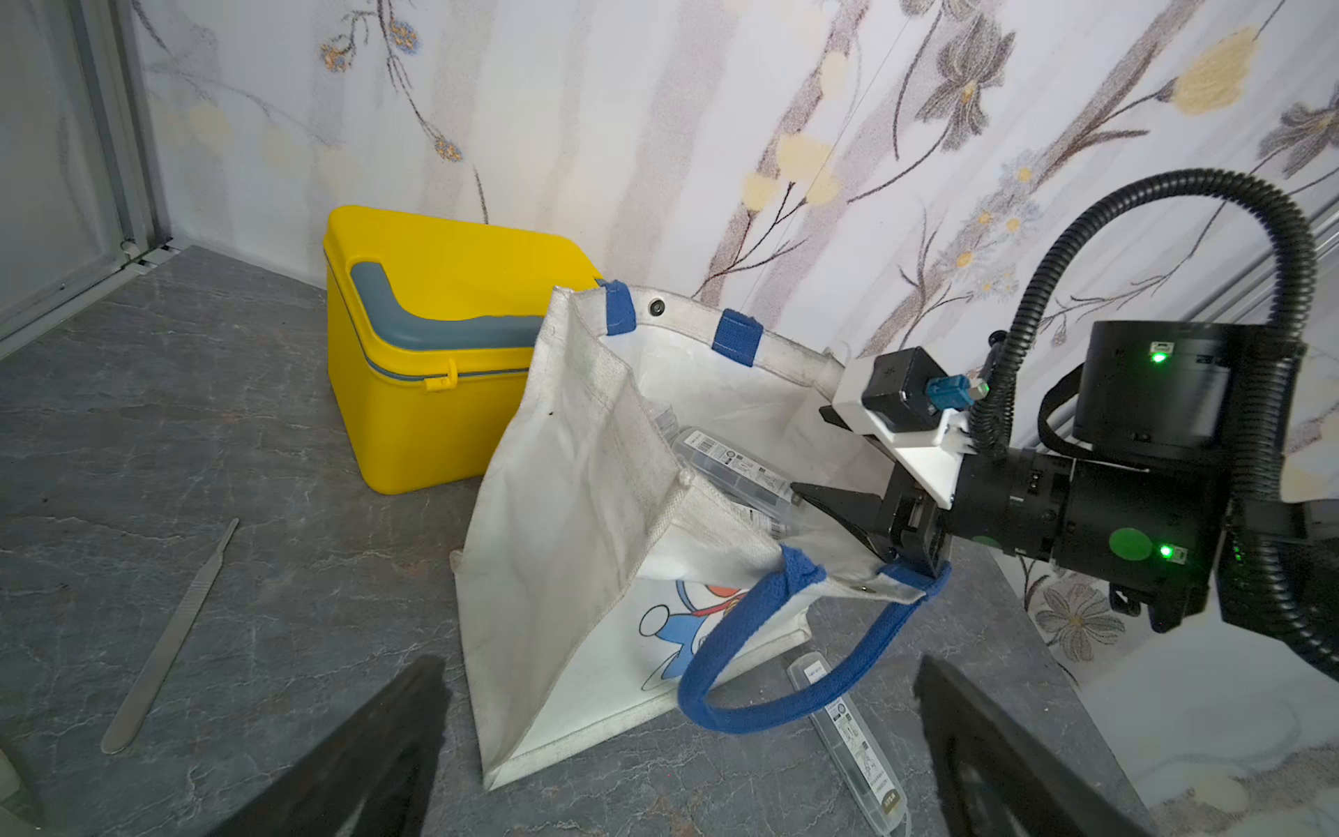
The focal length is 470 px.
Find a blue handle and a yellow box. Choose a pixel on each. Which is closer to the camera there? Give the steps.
Blue handle: at (774, 591), depth ~ 20.0 cm
Yellow box: at (439, 291), depth ~ 31.7 cm
Compare the depths: 20.0 < 31.7
Closer: blue handle
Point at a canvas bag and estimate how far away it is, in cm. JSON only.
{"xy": [611, 556], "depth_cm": 21.2}
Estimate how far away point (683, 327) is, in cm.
39.7
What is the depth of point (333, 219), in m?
0.323
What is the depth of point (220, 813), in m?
0.224
